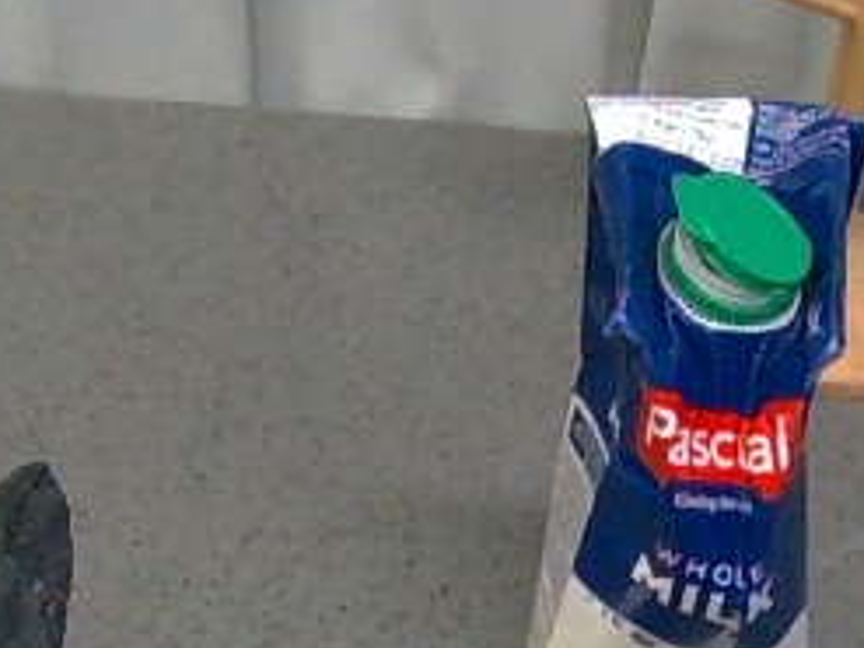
Prompt: In this gripper camera view, is the green cap seen at 736,250 narrow enough to fit between fingers that open to 6cm?
Options: No | Yes
Response: Yes

Prompt: left or right: which way should the green cap seen at 736,250 move to be centred horizontally in the shot?
Options: right | left
Response: left

